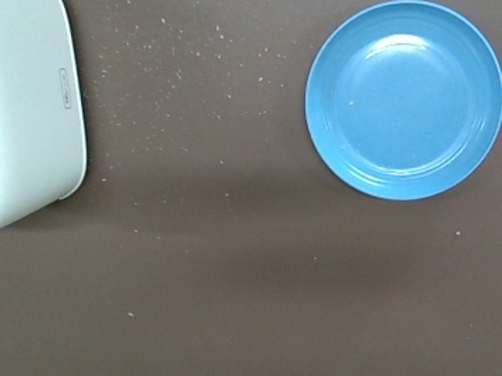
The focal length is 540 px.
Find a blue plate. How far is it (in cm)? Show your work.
Pixel: (406, 82)
Opposite edges: (405, 0), (405, 199)
Apparent size = 199 - 0 = 199 px
Physical size: about 19.7 cm
Distance from the camera = focal length * physical size / apparent size = 540 * 19.7 / 199 = 53.5 cm
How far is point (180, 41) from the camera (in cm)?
54.1
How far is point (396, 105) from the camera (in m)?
0.55
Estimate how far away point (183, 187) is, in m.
0.58
